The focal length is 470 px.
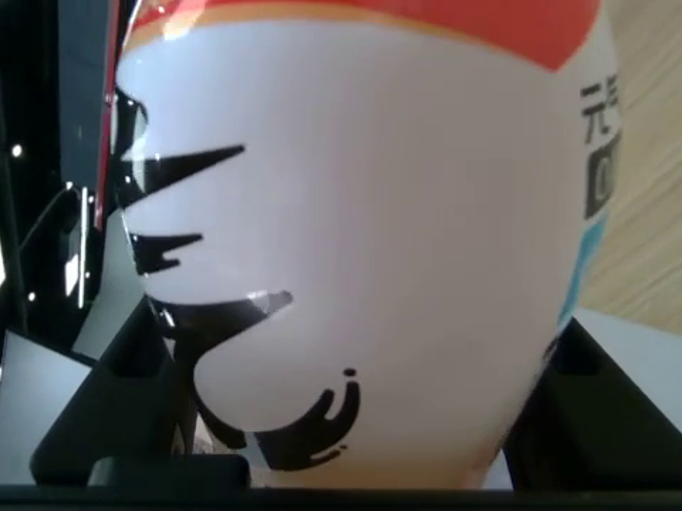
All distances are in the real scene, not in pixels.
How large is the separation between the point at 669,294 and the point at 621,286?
0.85 inches

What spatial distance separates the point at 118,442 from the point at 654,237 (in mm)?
211

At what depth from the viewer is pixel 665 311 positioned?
0.610ft

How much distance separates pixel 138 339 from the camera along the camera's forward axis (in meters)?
0.09

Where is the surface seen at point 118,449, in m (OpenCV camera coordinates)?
(-0.032, 0.028, 0.064)

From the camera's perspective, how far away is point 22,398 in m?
0.57

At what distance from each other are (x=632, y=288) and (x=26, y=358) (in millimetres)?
618

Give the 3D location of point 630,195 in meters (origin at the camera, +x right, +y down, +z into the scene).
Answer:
(0.128, -0.027, 0.217)

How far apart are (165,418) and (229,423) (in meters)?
0.01

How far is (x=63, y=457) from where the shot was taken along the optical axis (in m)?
0.06

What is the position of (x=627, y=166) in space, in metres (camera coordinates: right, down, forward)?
(0.131, -0.041, 0.224)

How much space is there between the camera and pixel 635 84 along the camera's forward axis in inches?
9.13

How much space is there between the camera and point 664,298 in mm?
188

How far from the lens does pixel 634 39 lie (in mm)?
242

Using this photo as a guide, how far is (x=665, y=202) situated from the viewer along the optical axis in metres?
0.20

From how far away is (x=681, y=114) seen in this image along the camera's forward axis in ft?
0.67
